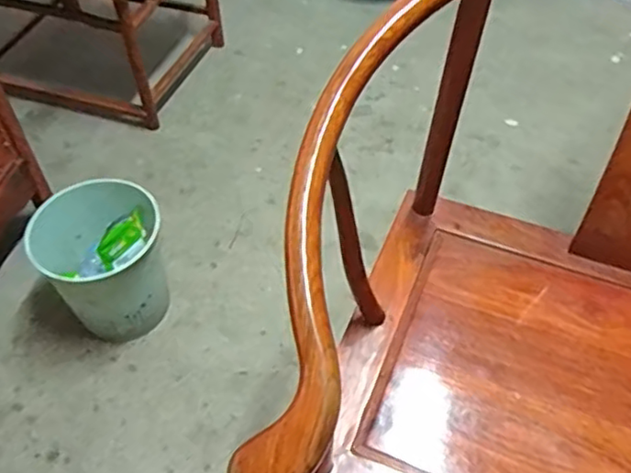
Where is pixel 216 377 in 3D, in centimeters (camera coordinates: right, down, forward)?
(-18.5, 26.4, 115.9)

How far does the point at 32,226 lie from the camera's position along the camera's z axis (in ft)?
3.678

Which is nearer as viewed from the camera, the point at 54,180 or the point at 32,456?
the point at 32,456

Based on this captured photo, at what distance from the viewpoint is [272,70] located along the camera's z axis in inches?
65.23

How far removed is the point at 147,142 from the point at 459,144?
0.760 meters

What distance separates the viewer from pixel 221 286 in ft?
4.219

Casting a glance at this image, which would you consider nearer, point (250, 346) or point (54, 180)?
point (250, 346)

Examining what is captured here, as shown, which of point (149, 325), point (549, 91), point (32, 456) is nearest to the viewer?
point (32, 456)

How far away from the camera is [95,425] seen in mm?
1103

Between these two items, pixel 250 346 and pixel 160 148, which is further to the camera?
pixel 160 148

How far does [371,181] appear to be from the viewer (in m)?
1.467

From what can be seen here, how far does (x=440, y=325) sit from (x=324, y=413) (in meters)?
0.333

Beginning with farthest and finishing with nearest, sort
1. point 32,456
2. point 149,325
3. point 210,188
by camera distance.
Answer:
1. point 210,188
2. point 149,325
3. point 32,456

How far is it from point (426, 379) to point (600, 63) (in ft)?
4.402

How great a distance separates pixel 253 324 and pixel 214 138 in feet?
1.779

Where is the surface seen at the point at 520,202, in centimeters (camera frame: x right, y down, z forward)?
(46.3, -7.7, 143.3)

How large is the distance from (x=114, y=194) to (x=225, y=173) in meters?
0.353

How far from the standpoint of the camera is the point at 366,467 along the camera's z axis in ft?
2.186

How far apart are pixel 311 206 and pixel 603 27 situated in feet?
5.278

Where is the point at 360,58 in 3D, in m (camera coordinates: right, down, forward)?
(0.041, -0.163, 0.577)

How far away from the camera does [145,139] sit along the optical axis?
61.05 inches

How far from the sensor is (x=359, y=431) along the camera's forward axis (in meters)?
0.689

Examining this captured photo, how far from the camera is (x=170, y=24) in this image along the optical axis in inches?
73.94
